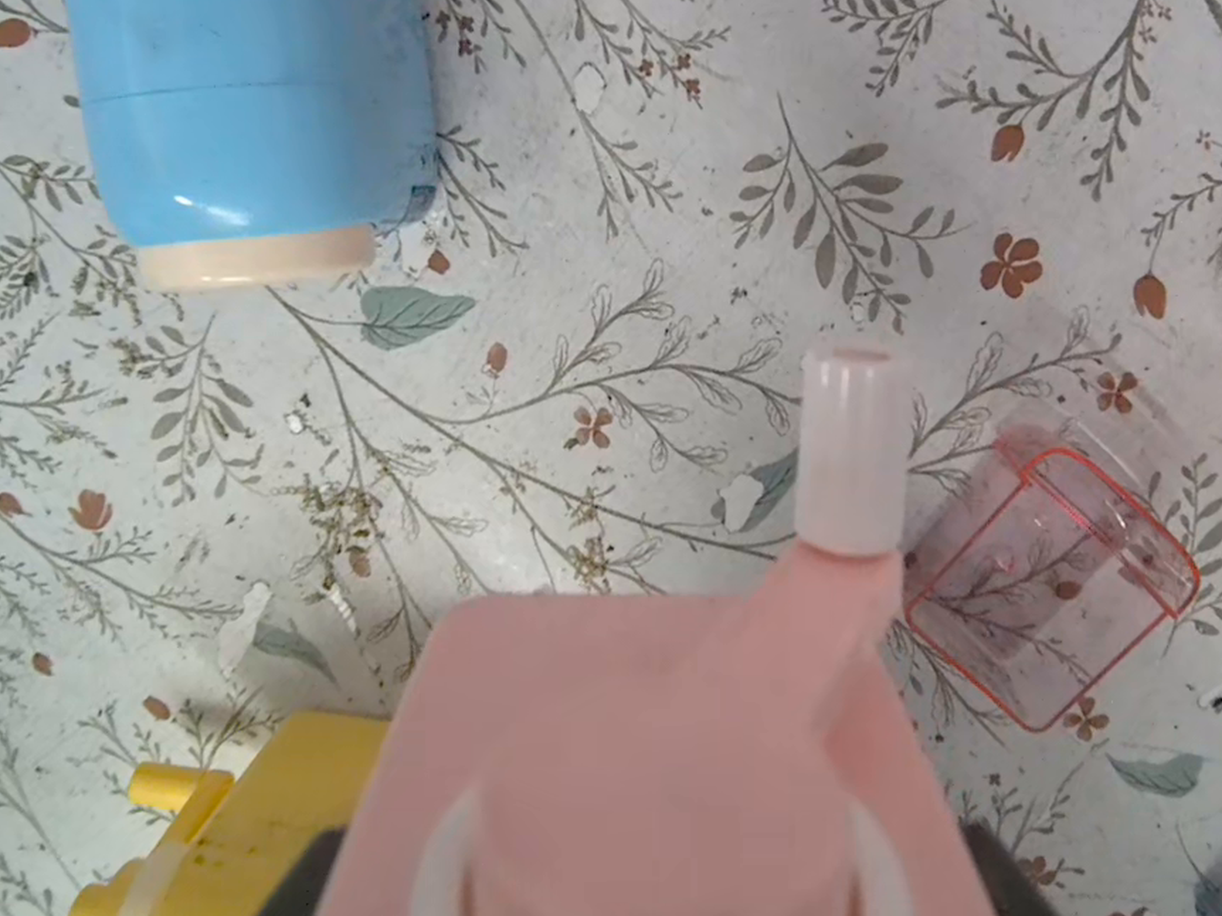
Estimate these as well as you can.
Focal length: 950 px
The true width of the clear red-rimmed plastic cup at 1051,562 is 89 millimeters.
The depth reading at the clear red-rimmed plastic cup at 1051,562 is 275 millimeters.
